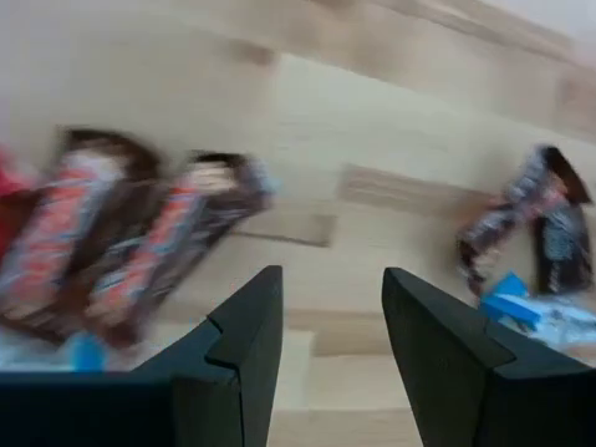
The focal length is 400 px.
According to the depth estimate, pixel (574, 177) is 0.214 meters from the camera.
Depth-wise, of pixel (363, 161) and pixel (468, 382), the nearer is pixel (468, 382).
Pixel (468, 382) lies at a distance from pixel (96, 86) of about 0.173 meters.
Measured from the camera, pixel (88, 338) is 0.166 meters away.
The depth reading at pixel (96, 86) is 0.168 meters.
